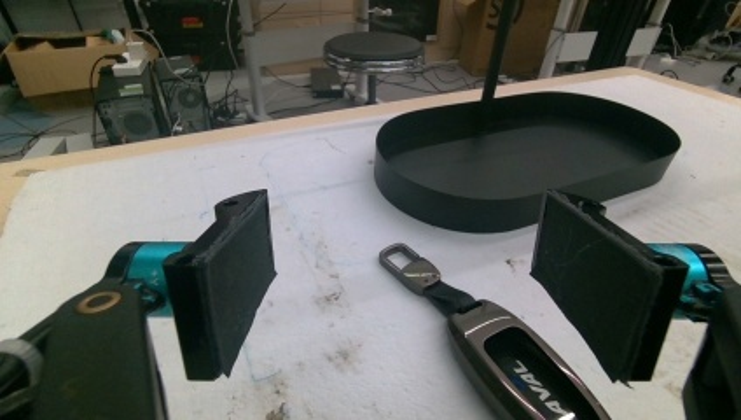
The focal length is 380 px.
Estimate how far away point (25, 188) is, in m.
0.30
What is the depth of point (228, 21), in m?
2.27
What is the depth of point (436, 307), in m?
0.22
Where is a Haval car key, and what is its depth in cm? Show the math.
Pixel: (528, 385)
Opposite edges: (461, 364), (513, 317)
Apparent size = sqrt((513 - 461)^2 + (364 - 317)^2) = 70 px
Real size ≈ 3.5 cm
Distance from the camera = focal length * real size / apparent size = 380 * 3.5 / 70 = 19.0 cm
